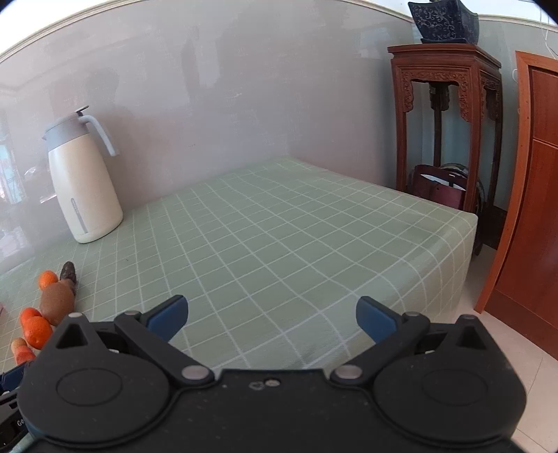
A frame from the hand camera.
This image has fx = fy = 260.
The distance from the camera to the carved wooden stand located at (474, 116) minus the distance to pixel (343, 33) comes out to -17.5 cm.
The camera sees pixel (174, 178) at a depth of 60.3 cm.
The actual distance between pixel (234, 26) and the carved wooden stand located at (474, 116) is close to 67.1 cm.
